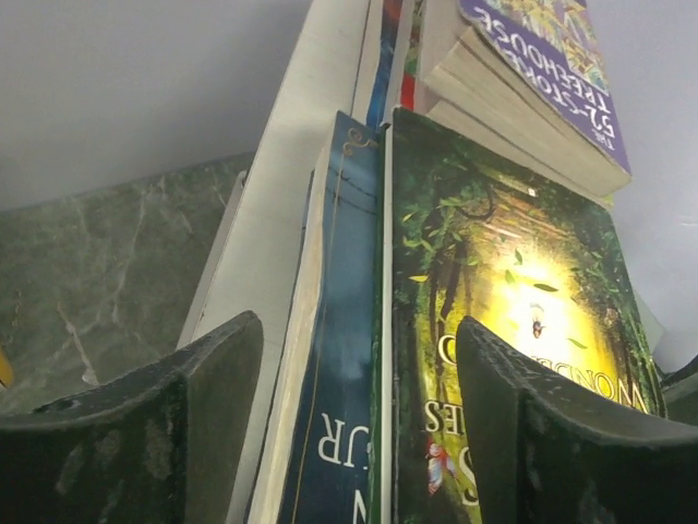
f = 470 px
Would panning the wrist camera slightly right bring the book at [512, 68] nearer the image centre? Yes.
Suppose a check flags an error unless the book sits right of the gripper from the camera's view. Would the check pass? Yes.
